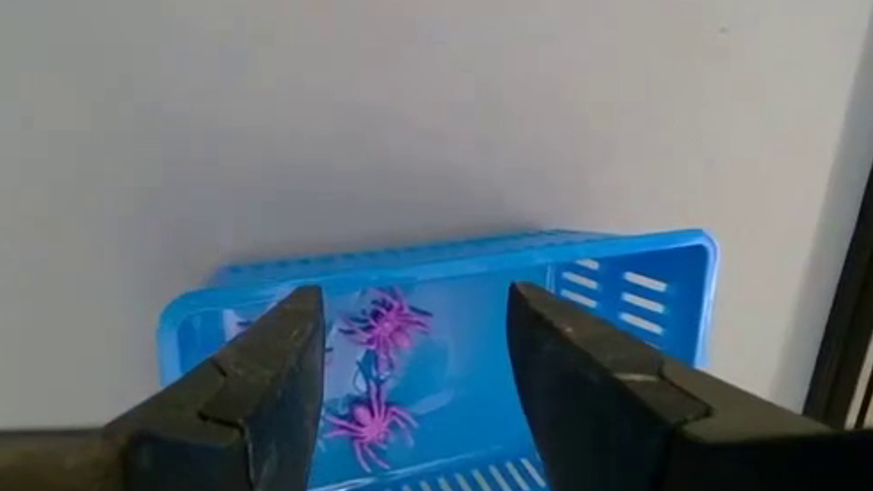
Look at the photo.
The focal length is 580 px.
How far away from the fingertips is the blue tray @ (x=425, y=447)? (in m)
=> 0.124m
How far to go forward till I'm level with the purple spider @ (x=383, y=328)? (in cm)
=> 7.6cm
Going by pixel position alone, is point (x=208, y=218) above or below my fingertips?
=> above
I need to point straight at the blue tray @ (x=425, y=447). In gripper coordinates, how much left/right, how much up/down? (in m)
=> right by 0.015m, then down by 0.098m
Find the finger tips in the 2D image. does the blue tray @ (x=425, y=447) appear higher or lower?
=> lower
